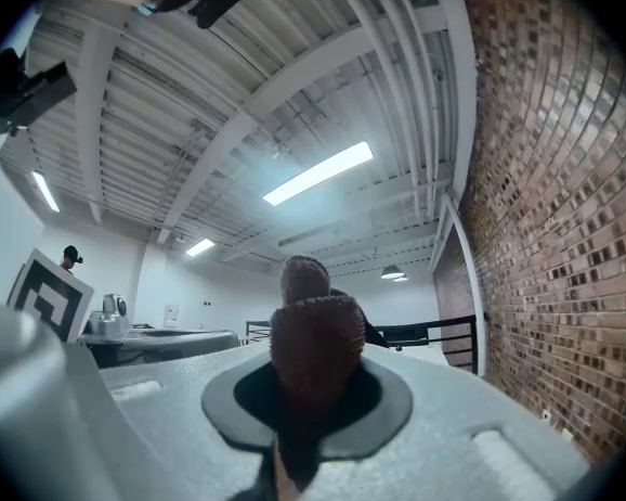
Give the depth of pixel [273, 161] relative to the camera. ~6.4 feet
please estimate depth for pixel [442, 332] ~15.6 feet
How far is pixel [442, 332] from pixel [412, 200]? ~17.8 feet
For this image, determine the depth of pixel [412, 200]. ~8.6 feet
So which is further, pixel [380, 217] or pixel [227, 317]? pixel [227, 317]
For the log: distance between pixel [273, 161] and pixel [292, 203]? ~3.1 feet
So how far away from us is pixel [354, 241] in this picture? ~14.4 feet
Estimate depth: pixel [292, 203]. ~9.2 feet
